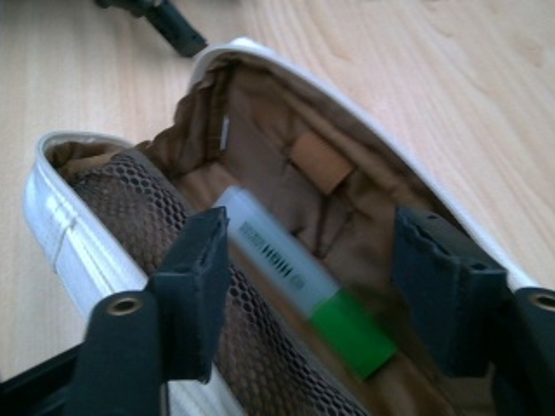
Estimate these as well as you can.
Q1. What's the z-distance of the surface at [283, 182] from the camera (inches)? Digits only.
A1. 7.2

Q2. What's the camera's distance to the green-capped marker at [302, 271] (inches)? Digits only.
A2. 7.7

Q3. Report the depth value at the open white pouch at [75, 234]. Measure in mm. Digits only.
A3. 131

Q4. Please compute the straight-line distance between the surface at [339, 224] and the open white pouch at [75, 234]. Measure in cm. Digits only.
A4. 10.5

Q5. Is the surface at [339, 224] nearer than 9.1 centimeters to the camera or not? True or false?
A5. False.

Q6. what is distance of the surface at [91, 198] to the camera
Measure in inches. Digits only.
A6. 6.0

